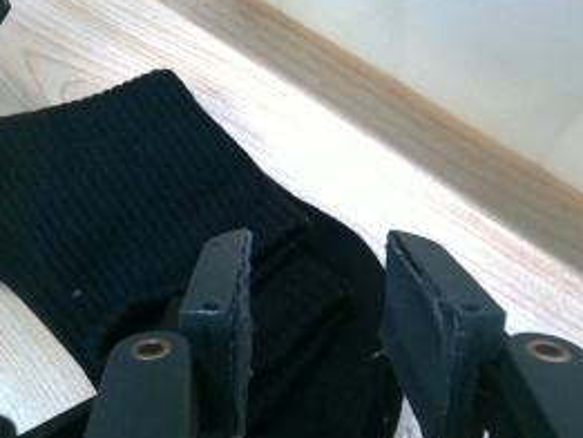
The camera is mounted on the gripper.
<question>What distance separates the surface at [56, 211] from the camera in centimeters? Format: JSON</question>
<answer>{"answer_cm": 15.1}</answer>
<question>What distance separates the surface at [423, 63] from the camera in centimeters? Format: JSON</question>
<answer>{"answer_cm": 16.2}</answer>
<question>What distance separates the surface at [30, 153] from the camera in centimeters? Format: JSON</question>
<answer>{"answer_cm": 16.0}</answer>
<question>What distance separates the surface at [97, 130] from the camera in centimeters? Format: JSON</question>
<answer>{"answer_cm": 16.4}</answer>
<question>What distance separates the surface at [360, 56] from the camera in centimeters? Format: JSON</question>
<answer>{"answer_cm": 18.5}</answer>
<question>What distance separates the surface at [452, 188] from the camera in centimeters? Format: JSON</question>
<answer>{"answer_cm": 16.8}</answer>
